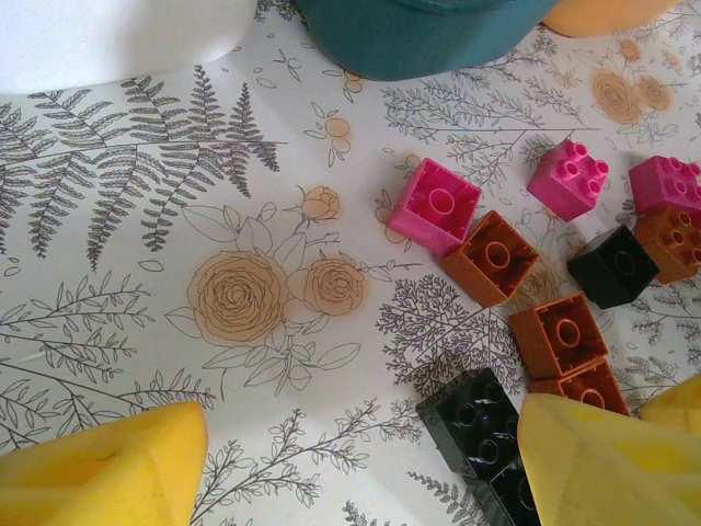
Scanning the image like a line of English text, which would you come to first, the magenta pink lego at column 567, row 181 or the pink block at column 434, row 210?
A: the magenta pink lego
B: the pink block
B
From the camera's view, is it false that the magenta pink lego at column 567, row 181 is to the right of the gripper?
A: no
B: yes
A
If I push the orange-brown lego at column 493, row 262 from its left side, will it move toward the centre or away from the centre of the photo?
A: away from the centre
B: toward the centre
A
If a scanner read this picture from top to bottom, which of the magenta pink lego at column 567, row 181 or the orange-brown lego at column 493, row 262 would get scanned last?
A: the orange-brown lego
B: the magenta pink lego
A
In a left-right flipped copy of this image, is the gripper to the left or right of the orange-brown lego at column 493, row 262?
A: left
B: right
B
